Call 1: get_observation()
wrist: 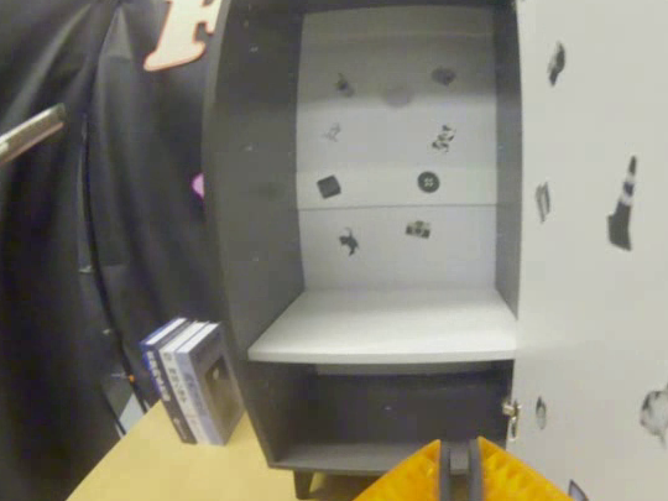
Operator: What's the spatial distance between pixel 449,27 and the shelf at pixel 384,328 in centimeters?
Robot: Roughly 60.7 centimeters.
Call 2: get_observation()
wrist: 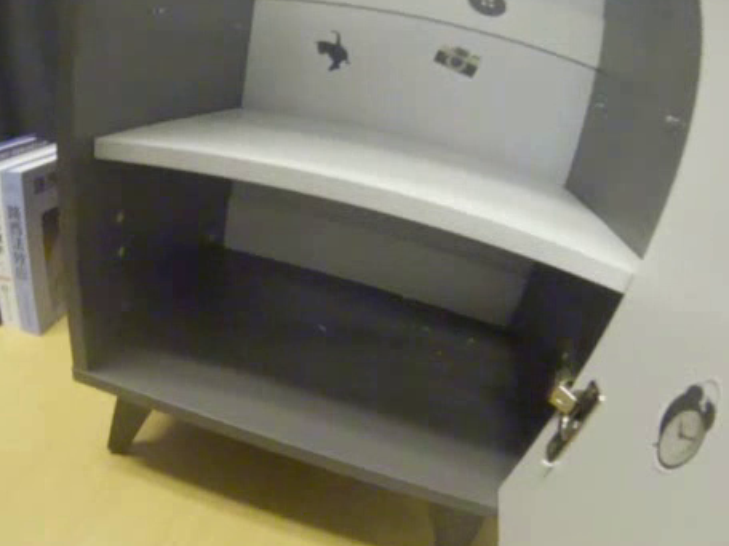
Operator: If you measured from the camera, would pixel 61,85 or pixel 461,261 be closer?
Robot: Pretty sure it's pixel 61,85.
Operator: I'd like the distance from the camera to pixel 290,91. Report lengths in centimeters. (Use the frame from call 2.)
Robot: Somewhere near 52.0 centimeters.
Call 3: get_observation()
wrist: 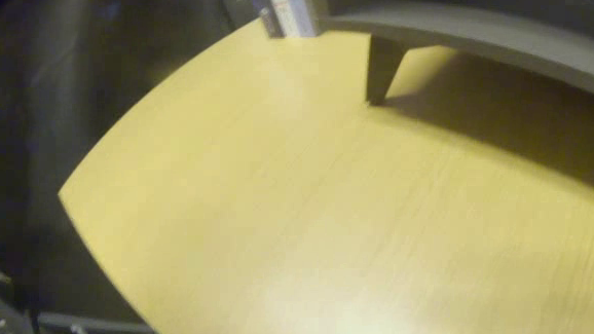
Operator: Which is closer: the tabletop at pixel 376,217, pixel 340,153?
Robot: The tabletop at pixel 376,217 is the nearer one.
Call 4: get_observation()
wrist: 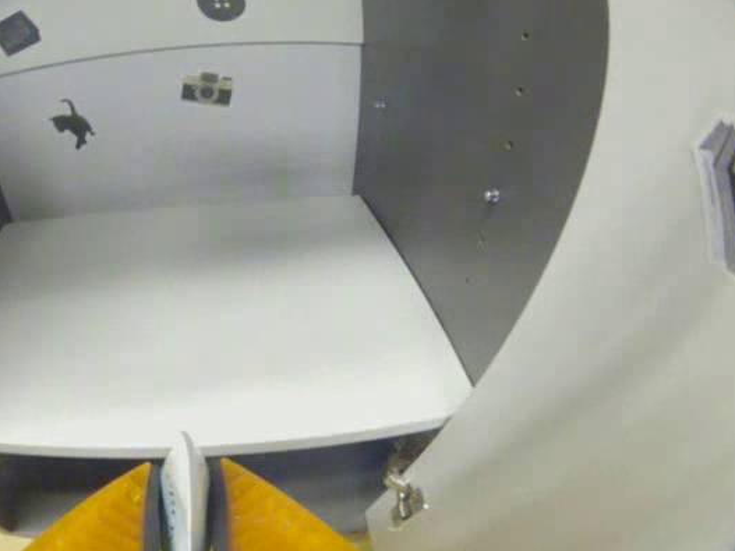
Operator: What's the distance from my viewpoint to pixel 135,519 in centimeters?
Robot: Roughly 9.3 centimeters.
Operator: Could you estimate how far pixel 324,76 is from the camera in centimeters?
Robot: I'd say 36.0 centimeters.
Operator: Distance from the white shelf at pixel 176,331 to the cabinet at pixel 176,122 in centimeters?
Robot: Estimated: 21.4 centimeters.
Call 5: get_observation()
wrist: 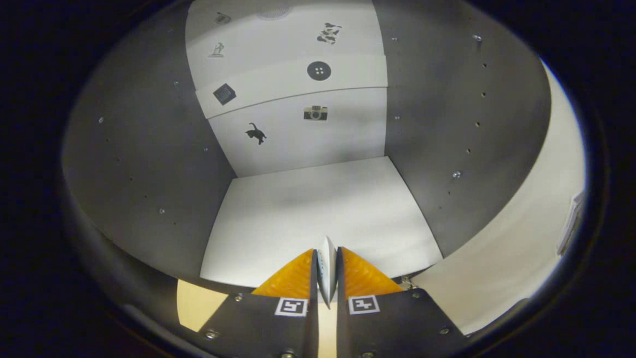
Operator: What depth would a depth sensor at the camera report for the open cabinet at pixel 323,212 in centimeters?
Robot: Looks like 25.8 centimeters.
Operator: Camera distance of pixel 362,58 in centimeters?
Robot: Approximately 22.9 centimeters.
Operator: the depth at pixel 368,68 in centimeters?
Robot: It's 24.1 centimeters away.
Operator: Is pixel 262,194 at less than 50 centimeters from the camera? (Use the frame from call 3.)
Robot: Yes.
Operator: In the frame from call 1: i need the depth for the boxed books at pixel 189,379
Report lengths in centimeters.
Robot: That's 70.7 centimeters.
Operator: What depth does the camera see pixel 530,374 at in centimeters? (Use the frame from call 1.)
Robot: 36.8 centimeters from the camera.
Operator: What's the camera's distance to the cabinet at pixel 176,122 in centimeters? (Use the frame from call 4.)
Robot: About 34.0 centimeters.
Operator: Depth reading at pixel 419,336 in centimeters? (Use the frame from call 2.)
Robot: I'd say 52.9 centimeters.
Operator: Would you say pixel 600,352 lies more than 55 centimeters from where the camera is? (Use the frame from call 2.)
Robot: No.
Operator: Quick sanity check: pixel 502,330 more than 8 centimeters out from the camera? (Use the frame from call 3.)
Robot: Yes.
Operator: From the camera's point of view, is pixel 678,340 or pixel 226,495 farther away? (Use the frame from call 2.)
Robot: Pixel 226,495 lies farther out.
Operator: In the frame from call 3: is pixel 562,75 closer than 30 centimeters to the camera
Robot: Yes.
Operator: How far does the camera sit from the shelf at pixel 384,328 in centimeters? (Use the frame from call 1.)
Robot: Looks like 52.9 centimeters.
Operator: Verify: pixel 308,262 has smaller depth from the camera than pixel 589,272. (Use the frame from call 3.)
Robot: No.
